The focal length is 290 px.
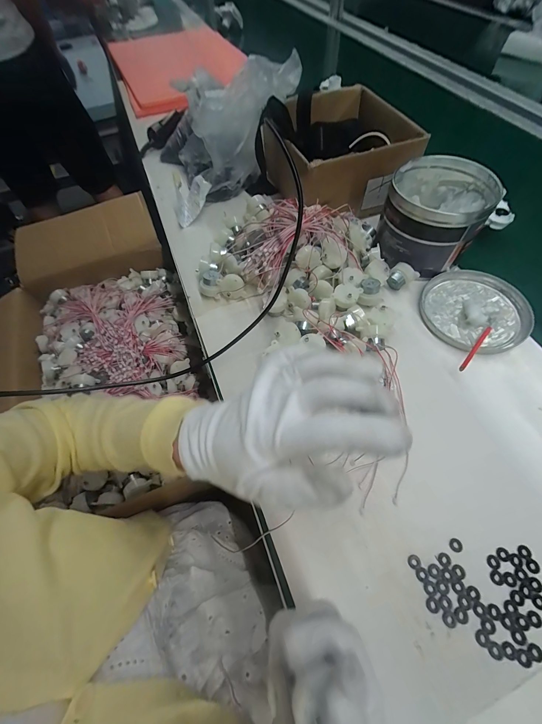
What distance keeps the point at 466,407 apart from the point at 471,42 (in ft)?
5.386

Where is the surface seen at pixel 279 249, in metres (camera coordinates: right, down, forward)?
(0.010, -0.142, 0.360)

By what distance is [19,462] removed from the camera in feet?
0.781

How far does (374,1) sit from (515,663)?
1.858 meters

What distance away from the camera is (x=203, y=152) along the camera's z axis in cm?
52.7

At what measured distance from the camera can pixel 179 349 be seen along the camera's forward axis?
50.3cm

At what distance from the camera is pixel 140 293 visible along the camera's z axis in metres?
0.534

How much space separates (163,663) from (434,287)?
0.487 m

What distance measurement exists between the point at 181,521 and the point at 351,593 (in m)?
0.233

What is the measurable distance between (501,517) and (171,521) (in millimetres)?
377

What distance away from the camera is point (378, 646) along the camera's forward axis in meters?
0.222

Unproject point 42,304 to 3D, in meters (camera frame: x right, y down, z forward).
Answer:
(-0.448, -0.113, 0.559)

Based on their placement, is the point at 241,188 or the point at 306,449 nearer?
the point at 306,449

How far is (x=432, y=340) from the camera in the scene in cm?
36.1

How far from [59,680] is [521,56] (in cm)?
148.5

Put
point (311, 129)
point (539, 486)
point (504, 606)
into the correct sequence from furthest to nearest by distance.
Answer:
point (311, 129), point (539, 486), point (504, 606)

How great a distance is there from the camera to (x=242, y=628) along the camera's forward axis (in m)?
0.295

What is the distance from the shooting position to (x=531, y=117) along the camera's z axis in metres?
0.662

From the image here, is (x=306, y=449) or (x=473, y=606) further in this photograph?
(x=473, y=606)

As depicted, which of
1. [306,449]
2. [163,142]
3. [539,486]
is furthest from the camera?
[163,142]

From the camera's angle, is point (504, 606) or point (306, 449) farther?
point (504, 606)

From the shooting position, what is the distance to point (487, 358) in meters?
0.347

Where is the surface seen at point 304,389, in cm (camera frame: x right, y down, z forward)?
(2.1, 1.8, 18.3)
